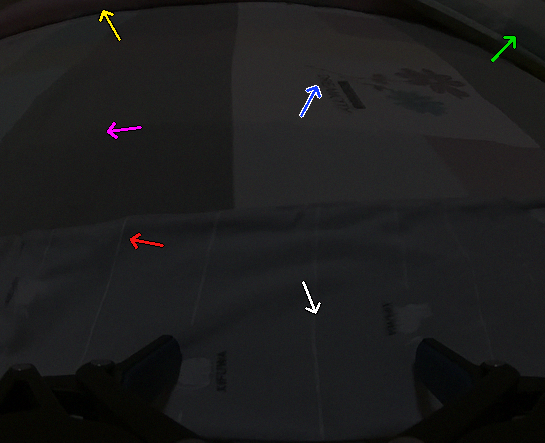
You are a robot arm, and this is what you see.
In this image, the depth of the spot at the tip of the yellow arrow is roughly 29.8 in.
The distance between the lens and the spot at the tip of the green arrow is 24.2 in.
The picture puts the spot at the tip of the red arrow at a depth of 7.5 in.
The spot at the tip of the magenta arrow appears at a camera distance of 11.4 in.
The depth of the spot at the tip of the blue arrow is 14.7 in.
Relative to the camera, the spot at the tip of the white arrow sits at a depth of 6.5 in.
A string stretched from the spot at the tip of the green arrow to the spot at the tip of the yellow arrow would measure 38.7 in.
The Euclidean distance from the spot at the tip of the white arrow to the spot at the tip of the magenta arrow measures 9.4 in.
